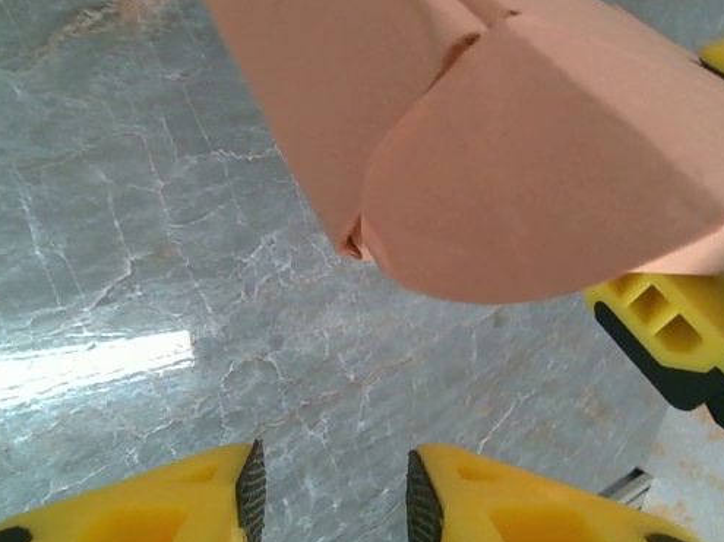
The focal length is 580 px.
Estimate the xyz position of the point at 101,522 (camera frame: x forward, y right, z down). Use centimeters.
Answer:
(6.6, -3.0, 2.9)

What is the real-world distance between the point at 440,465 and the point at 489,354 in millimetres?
251

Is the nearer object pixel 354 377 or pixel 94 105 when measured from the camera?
pixel 94 105

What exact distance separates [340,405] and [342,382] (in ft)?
0.04

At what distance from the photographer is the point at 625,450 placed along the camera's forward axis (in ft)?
1.87

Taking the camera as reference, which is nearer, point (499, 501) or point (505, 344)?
point (499, 501)

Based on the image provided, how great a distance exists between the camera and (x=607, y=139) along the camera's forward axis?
7.2 centimetres

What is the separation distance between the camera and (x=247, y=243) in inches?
7.51

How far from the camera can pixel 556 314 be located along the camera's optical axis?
359 mm

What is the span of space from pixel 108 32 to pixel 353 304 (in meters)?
0.14

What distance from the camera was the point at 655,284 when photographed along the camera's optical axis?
0.17m

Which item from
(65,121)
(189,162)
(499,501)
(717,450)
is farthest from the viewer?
(717,450)

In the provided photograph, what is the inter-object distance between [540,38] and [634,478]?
0.67m

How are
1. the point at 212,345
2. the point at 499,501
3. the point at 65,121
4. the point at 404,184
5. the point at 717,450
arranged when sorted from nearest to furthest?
1. the point at 499,501
2. the point at 404,184
3. the point at 65,121
4. the point at 212,345
5. the point at 717,450

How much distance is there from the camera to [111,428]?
183mm

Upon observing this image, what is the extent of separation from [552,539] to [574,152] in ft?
0.16

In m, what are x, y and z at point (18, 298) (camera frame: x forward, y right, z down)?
(0.149, -0.092, 0.007)

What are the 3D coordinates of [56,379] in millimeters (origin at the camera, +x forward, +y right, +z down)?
(164, -90, 32)

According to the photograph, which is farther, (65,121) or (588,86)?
(65,121)

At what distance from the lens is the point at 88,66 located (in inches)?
5.45

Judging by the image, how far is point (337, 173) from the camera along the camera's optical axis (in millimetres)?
108

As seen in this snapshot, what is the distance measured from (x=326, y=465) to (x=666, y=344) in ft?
0.51

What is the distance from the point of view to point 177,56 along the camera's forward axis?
0.499 ft
